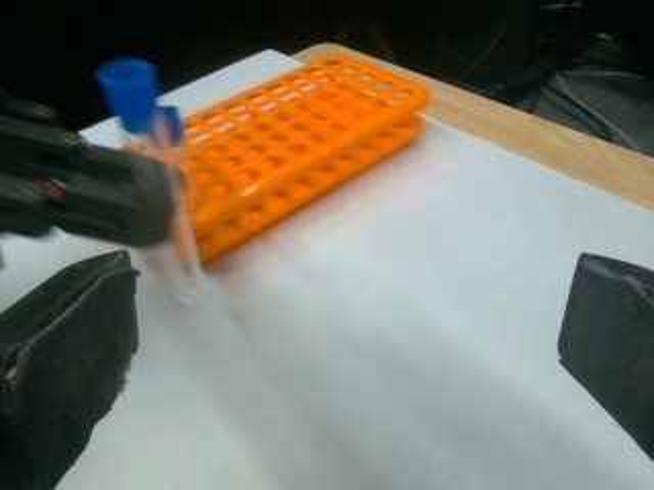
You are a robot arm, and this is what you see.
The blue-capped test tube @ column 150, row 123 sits 6 inches from the camera.
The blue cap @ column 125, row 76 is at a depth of 5 inches.
